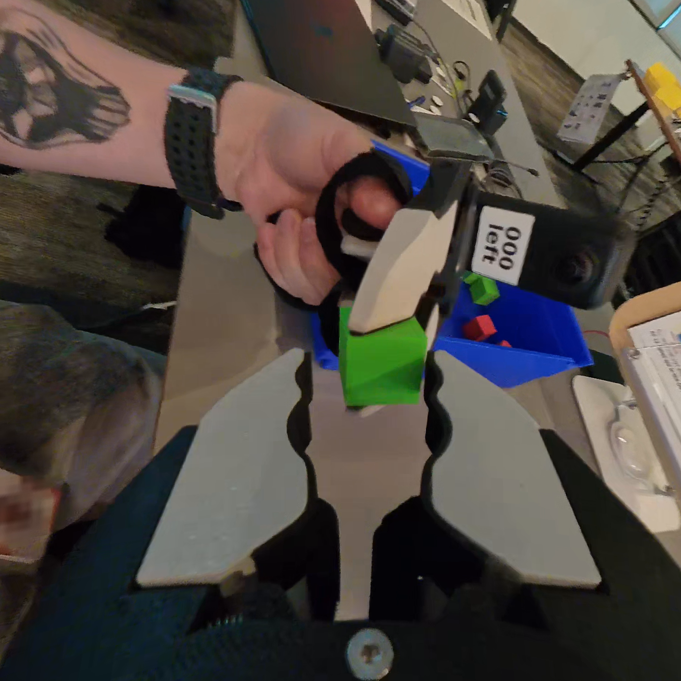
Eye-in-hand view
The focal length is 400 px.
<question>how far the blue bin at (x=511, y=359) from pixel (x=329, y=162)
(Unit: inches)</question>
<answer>My estimate is 10.5 inches.</answer>
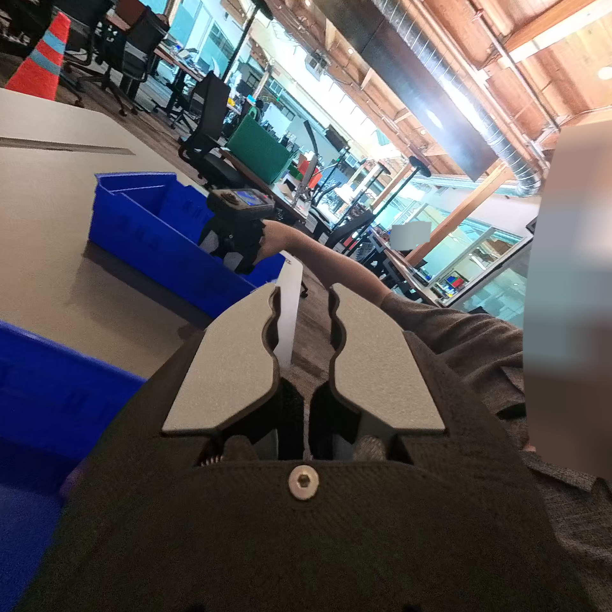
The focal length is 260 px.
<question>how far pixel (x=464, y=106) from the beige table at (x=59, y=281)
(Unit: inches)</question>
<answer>My estimate is 171.7 inches.</answer>
